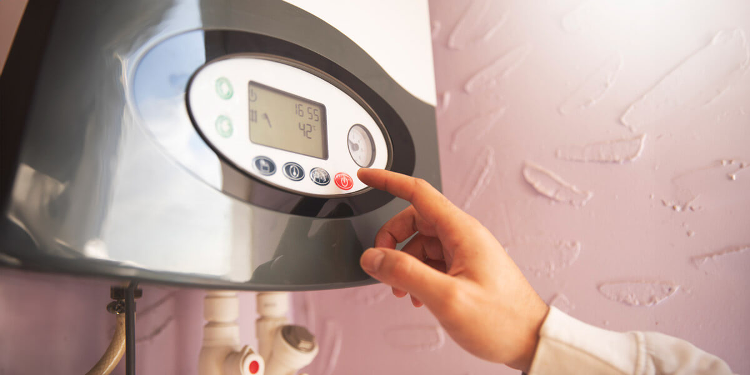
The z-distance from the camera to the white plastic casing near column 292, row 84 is 15.0 in.
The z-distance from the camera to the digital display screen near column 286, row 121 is 14.7 in.
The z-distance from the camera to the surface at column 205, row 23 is 13.1 in.
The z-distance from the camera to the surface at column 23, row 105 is 10.8 in.
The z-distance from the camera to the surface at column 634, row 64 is 21.6 in.
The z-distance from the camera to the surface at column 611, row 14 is 22.3 in.
